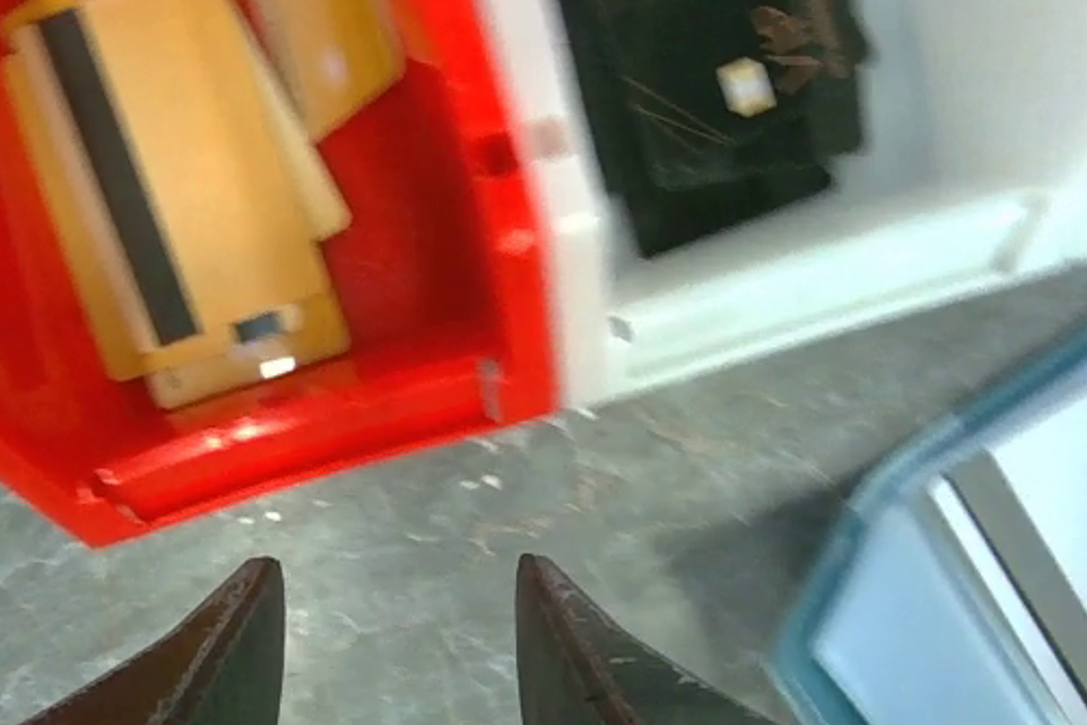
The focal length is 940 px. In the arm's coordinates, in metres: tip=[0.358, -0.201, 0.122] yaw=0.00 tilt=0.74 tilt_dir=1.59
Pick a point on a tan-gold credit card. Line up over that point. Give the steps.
Tan-gold credit card: pixel (168, 183)
Spot straight below the gripper: (410, 475)
Gap right in the image ~ -0.061 m
Gap up in the image ~ 0.077 m
Image right, in the arm's axes = (cos(yaw), sin(yaw)) = (cos(0.00), sin(0.00)) = (1.000, 0.000)
Image up, in the arm's axes = (-sin(yaw), cos(yaw)) = (0.000, 1.000)
Move = gap right * image right + gap up * image up = -0.061 * (1.000, 0.000) + 0.077 * (0.000, 1.000) = (-0.061, 0.077) m
Target = tip + move = (0.358, -0.201) + (-0.061, 0.077) = (0.297, -0.124) m
Length of the move = sqrt((-0.061)**2 + 0.077**2) = 0.098 m
Lined up already (within 0.02 m)? 0.098 >= 0.02, so no
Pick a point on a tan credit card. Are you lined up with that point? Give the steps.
Tan credit card: pixel (359, 64)
Spot straight below the gripper: (410, 475)
Gap right in the image ~ -0.012 m
Gap up in the image ~ 0.103 m
Image right, in the arm's axes = (cos(yaw), sin(yaw)) = (cos(0.00), sin(0.00)) = (1.000, 0.000)
Image up, in the arm's axes = (-sin(yaw), cos(yaw)) = (0.000, 1.000)
Move = gap right * image right + gap up * image up = -0.012 * (1.000, 0.000) + 0.103 * (0.000, 1.000) = (-0.012, 0.103) m
Target = tip + move = (0.358, -0.201) + (-0.012, 0.103) = (0.346, -0.098) m
Length of the move = sqrt((-0.012)**2 + 0.103**2) = 0.104 m
Lined up (within 0.02 m)? 0.104 >= 0.02, so no
